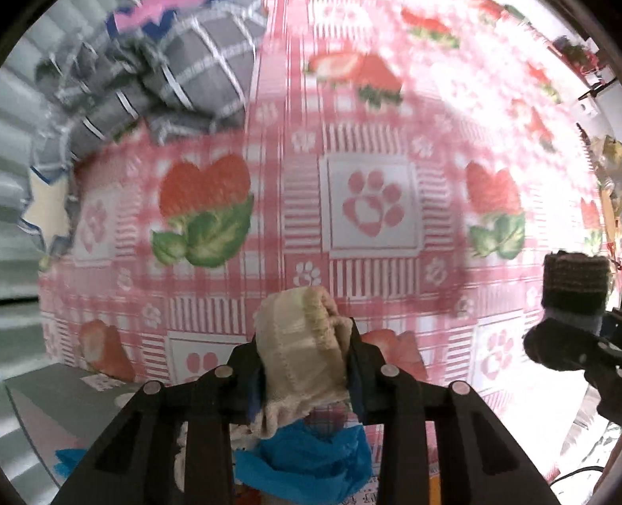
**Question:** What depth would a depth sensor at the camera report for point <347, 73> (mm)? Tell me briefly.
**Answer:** About 174 mm.

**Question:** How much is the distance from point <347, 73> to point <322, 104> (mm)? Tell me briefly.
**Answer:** It's about 49 mm.

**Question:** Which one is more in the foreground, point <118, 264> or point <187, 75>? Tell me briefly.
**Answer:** Point <187, 75>, by the look of it.

